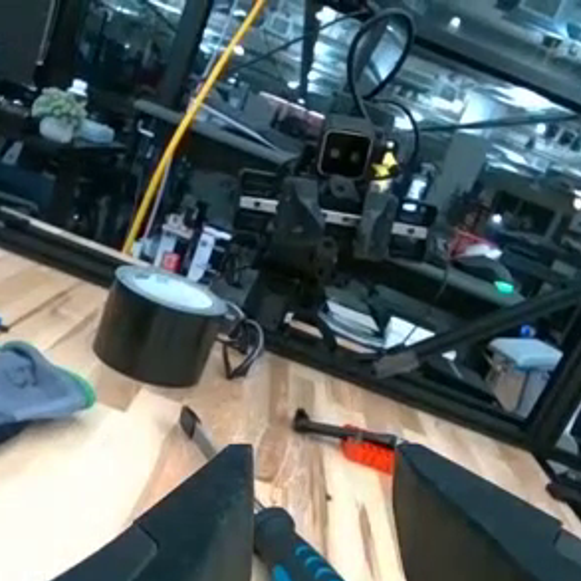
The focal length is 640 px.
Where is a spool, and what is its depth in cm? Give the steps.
Position in the image: (161, 310)
Edges: (103, 311), (213, 345)
Span in the image = √((213 - 103)² + (345 - 311)²) = 115 px
True span ≈ 10.2 cm
Distance = focal length × true span / span in the image = 640 × 10.2 / 115 = 56.8 cm
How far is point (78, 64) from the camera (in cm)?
340.3
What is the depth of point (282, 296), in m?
0.749
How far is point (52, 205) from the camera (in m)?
2.298
